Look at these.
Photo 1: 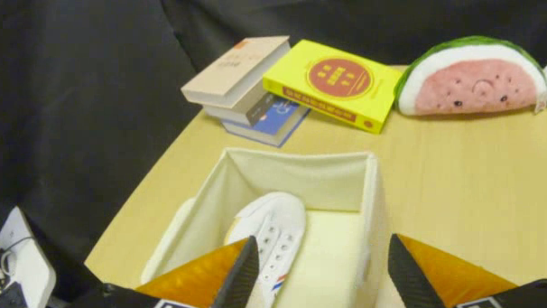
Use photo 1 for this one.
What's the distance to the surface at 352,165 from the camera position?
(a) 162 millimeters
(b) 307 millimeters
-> b
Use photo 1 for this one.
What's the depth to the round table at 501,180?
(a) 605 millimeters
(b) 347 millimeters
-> b
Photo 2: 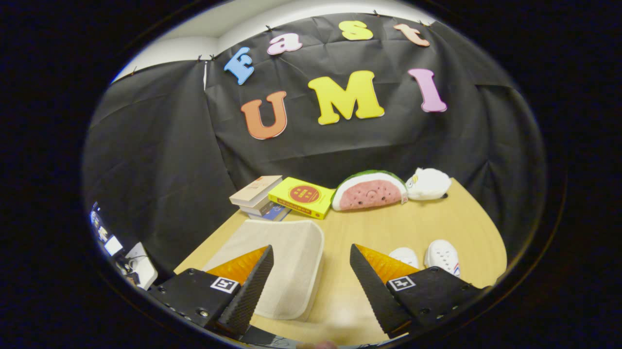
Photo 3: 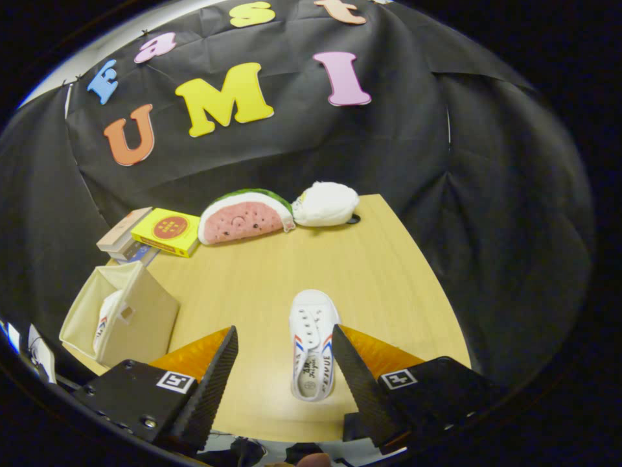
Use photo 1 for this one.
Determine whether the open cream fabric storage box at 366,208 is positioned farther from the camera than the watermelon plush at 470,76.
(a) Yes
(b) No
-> b
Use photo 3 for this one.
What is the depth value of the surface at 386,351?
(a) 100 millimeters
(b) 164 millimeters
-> a
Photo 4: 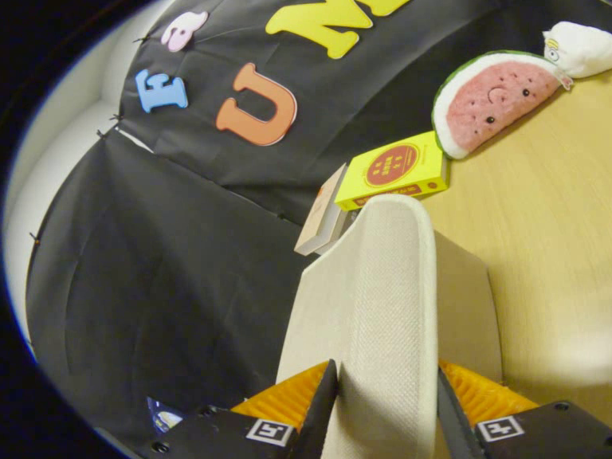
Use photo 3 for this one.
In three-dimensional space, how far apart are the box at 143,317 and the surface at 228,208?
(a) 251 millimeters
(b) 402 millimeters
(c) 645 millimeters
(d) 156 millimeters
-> b
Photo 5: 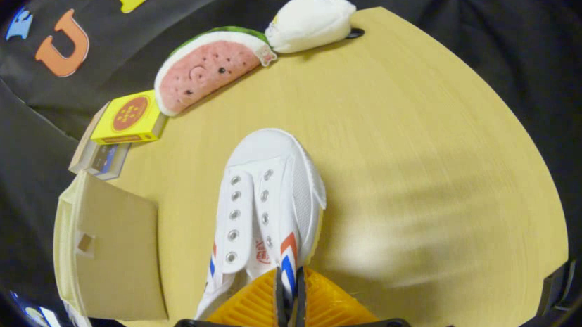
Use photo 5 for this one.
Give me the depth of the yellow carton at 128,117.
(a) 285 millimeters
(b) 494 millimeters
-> b
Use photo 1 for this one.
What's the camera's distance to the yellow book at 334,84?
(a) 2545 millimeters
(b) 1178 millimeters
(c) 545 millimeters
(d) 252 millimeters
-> c
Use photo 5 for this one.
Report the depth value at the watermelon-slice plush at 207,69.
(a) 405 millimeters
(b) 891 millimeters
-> a
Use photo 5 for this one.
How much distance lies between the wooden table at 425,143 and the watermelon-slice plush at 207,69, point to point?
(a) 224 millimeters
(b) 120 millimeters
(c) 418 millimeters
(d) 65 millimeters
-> c
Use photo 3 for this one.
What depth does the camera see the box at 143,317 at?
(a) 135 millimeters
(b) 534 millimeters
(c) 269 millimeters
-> c
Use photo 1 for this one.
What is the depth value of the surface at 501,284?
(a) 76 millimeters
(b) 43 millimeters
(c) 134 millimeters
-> a
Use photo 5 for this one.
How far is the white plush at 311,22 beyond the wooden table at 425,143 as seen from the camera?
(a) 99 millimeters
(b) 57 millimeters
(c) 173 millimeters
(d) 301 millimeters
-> a
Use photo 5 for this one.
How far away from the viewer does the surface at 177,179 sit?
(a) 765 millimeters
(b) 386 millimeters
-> b
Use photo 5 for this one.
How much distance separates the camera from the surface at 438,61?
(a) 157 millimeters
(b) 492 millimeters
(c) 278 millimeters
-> c
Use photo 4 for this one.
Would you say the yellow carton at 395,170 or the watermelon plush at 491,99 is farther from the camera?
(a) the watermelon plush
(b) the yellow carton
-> b
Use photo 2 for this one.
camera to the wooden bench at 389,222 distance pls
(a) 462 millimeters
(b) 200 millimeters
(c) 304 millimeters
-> a
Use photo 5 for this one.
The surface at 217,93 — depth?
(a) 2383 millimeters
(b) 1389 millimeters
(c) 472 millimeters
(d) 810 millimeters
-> c
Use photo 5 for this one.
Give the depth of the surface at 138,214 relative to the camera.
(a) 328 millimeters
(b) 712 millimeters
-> a
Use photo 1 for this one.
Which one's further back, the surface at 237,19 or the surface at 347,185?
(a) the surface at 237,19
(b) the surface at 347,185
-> a
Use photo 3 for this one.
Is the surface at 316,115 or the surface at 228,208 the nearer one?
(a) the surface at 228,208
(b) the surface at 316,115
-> a
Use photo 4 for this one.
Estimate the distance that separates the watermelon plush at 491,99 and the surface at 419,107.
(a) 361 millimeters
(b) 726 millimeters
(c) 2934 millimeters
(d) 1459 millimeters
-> a
